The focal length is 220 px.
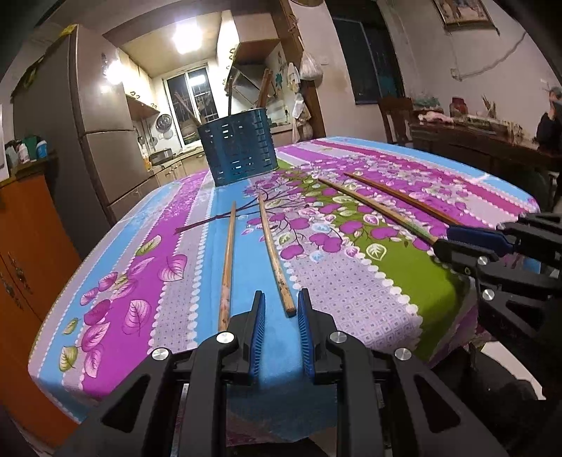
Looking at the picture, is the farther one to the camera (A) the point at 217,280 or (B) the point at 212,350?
(A) the point at 217,280

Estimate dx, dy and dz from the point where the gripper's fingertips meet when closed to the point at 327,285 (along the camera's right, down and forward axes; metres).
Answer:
(0.032, -0.003, 0.012)

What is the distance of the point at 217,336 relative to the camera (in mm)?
75

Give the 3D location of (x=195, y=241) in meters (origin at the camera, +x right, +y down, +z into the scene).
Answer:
(-0.102, 0.003, 0.246)

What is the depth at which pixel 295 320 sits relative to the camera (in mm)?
125

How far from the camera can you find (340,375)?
6.3 centimetres

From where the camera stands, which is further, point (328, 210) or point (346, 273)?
point (328, 210)

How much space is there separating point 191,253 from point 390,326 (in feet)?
0.660

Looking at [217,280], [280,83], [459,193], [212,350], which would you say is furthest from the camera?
[280,83]

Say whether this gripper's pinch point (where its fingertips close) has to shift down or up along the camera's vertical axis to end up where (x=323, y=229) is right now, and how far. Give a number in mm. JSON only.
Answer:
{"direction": "up", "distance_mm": 44}

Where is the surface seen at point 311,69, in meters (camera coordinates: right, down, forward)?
(0.227, -1.256, 1.223)

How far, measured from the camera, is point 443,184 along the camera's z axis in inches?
9.19

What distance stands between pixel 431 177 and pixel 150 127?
12.445 feet

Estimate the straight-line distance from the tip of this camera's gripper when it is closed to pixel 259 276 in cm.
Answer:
4.1

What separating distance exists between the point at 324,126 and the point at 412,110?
40.68 inches

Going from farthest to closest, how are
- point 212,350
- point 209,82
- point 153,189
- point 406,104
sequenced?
point 209,82, point 406,104, point 153,189, point 212,350

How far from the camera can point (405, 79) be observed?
1562 millimetres

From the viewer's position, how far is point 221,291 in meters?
0.156

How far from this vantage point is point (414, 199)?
8.09 inches

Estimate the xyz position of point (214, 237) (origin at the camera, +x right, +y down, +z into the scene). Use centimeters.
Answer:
(-7.5, -0.2, 24.2)

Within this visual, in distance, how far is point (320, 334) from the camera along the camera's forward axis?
82 mm

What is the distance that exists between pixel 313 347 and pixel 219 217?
0.828 feet

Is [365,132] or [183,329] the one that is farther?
[365,132]

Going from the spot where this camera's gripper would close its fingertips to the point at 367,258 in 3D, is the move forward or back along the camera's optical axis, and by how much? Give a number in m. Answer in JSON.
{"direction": "forward", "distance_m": 0.024}

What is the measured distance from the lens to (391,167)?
1.082 ft

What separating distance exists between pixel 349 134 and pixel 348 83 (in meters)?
0.471

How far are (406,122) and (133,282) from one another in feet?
7.571
